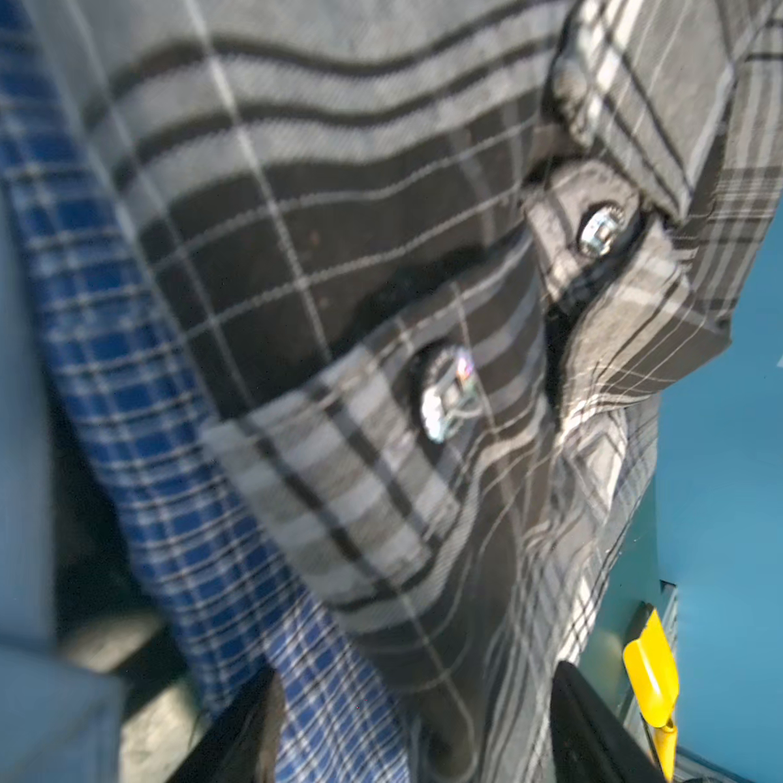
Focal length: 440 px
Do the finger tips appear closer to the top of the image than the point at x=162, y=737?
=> Yes.
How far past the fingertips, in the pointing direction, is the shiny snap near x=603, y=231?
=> Approximately 4.2 cm.
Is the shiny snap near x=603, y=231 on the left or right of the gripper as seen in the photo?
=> Right.
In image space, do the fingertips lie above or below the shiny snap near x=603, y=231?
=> Below.
